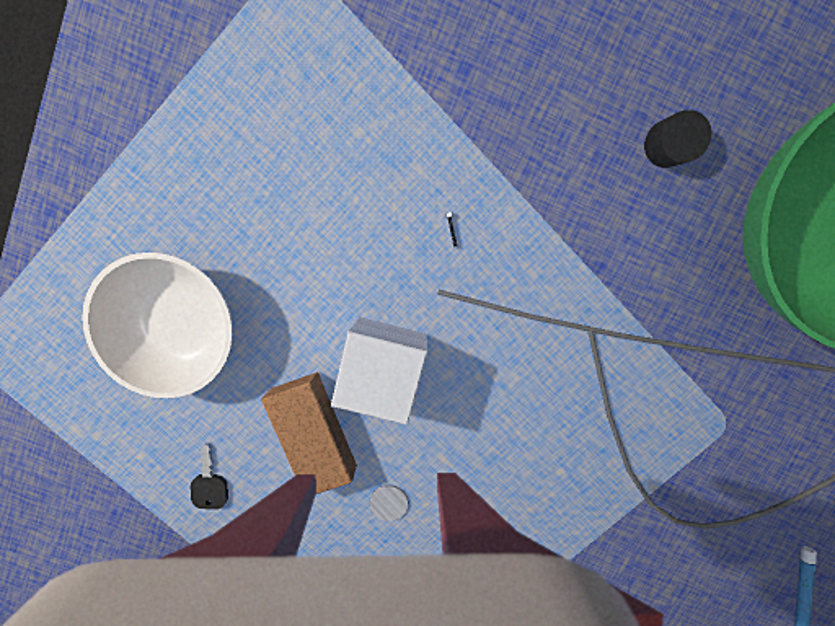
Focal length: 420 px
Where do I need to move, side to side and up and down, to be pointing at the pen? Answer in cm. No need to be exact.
right 27, down 16
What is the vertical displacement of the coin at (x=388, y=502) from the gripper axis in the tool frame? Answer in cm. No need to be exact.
down 10
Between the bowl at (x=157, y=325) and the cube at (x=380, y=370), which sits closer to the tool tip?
cube
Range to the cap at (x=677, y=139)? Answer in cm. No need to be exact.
22
